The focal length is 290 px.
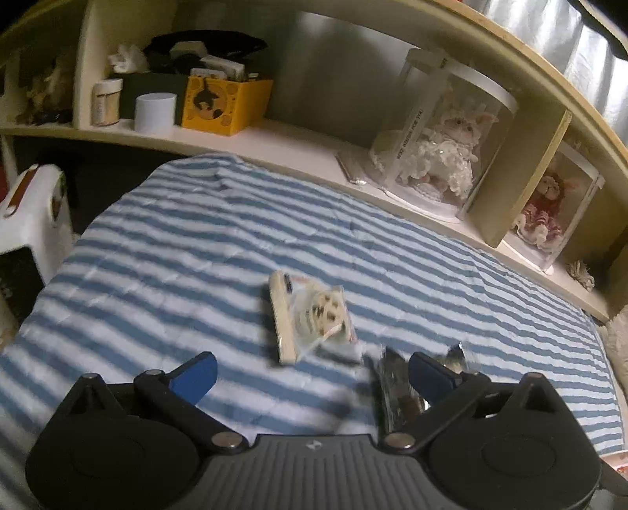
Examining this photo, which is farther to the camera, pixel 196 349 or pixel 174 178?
pixel 174 178

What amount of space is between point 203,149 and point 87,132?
0.23 metres

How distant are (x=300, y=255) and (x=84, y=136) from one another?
0.44 m

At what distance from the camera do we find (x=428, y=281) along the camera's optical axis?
28.1 cm

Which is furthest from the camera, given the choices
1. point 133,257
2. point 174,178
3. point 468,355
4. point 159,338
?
point 174,178

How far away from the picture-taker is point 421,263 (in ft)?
0.97

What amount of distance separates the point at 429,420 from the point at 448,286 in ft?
0.81

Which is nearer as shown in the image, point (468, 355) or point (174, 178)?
point (468, 355)

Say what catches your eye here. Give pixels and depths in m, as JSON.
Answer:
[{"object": "white cylinder", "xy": [154, 112], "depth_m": 0.327}, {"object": "yellow box", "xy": [226, 104], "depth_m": 0.354}, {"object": "bed", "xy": [196, 243], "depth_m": 0.217}]

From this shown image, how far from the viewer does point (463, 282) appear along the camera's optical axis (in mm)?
301

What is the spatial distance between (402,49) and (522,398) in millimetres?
642

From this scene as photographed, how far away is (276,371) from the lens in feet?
0.55

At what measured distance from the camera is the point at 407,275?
0.904 feet

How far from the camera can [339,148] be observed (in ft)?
1.54

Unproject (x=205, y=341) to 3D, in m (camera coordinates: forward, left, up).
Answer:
(0.165, 0.064, -0.033)

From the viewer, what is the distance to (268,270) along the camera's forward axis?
218 millimetres

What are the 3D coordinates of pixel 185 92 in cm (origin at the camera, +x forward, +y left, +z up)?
(34.2, 19.4, 29.4)

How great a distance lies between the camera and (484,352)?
0.790 feet
